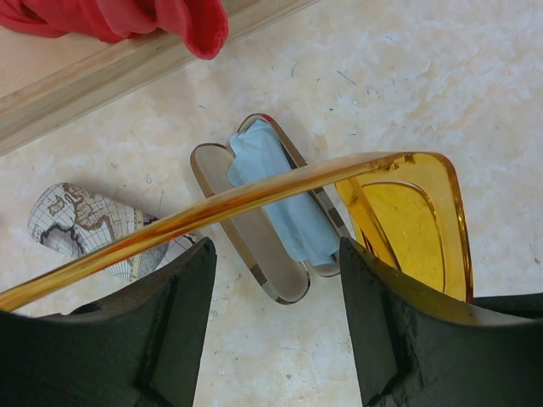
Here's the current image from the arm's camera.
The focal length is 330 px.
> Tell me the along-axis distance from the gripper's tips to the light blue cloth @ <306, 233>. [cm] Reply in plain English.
Ignoring sideways offset, the light blue cloth @ <306, 233> is ahead of the fingertips along the tool axis by 8.4 centimetres.
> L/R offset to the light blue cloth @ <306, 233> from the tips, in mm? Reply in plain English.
With respect to the gripper tips, the lateral displacement of the light blue cloth @ <306, 233> is 25 millimetres to the right.
